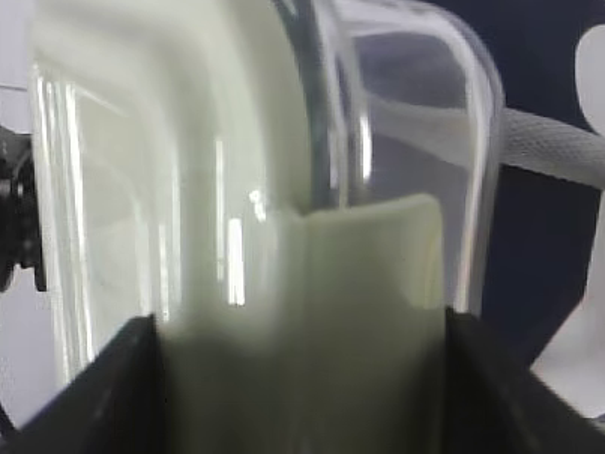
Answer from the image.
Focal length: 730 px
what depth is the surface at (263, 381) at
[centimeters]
Roughly 9 cm.
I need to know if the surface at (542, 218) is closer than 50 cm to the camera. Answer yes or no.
Yes.
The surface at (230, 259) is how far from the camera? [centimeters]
Roughly 9 cm.
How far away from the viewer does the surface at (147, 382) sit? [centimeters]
Roughly 10 cm.
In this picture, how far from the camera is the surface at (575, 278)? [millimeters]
Roughly 241 mm.
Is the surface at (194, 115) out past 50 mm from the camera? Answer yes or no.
Yes.
